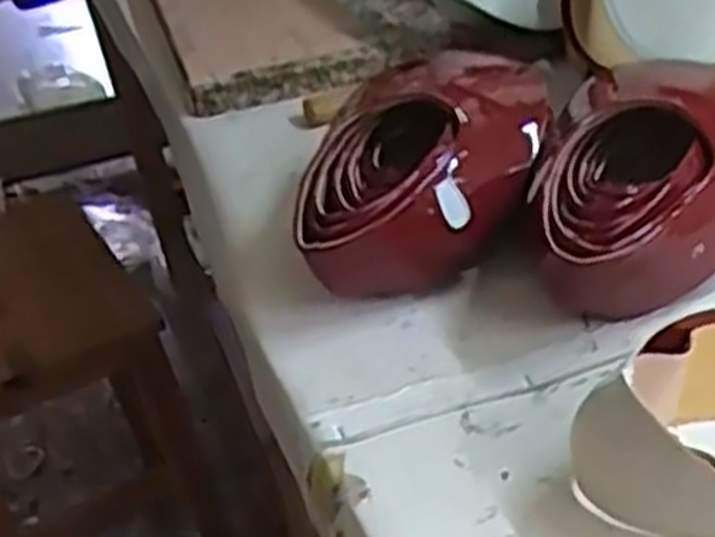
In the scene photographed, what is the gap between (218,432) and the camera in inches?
61.27

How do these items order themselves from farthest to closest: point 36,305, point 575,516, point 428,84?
point 36,305
point 428,84
point 575,516

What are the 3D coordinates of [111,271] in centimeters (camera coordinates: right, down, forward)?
(-27.9, 0.4, 128.6)

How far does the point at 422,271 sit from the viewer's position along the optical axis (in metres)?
0.665

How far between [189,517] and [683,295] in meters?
1.007

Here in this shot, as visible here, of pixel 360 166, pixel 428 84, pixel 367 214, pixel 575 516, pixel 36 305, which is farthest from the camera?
pixel 36 305

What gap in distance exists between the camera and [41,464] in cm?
161.8

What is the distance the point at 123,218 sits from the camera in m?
2.260

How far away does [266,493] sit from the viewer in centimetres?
145.5

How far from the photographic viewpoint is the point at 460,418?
580 millimetres

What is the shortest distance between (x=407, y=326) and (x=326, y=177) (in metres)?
0.106

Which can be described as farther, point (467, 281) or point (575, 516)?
point (467, 281)

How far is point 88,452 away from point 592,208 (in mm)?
1181

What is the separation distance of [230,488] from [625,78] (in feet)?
3.029

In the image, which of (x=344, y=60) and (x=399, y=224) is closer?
(x=399, y=224)

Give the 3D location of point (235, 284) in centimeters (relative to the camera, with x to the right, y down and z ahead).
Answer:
(-8.2, 1.1, 75.8)

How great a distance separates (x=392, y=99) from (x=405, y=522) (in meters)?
0.309

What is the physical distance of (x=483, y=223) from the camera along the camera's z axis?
67.5 centimetres

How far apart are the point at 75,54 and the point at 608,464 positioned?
7.987 feet

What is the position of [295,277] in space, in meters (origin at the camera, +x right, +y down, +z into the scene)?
(-0.038, 0.006, 0.696)

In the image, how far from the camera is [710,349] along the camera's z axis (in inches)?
21.38

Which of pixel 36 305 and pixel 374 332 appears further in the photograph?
pixel 36 305

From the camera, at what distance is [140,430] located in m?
1.679
